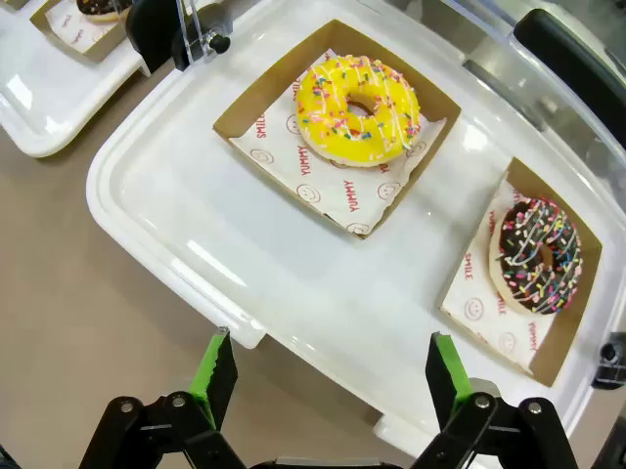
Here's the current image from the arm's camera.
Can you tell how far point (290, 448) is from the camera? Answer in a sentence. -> Measured from the camera, point (290, 448) is 9.1 in away.
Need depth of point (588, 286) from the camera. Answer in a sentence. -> Measured from the camera, point (588, 286) is 9.6 in away.
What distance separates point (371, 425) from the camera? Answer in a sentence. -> The range from the camera to point (371, 425) is 9.5 in.
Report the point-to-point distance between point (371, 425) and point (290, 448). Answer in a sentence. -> The straight-line distance between point (371, 425) and point (290, 448) is 2.5 in.
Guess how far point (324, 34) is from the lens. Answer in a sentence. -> The estimated depth of point (324, 34) from the camera is 10.1 in.
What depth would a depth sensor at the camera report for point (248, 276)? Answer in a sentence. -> Seen from the camera, point (248, 276) lies at a depth of 9.5 in.
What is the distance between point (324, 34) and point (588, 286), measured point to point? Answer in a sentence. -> The Euclidean distance from point (324, 34) to point (588, 286) measures 12.4 in.
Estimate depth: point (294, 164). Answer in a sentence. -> The depth of point (294, 164) is 10.0 in.
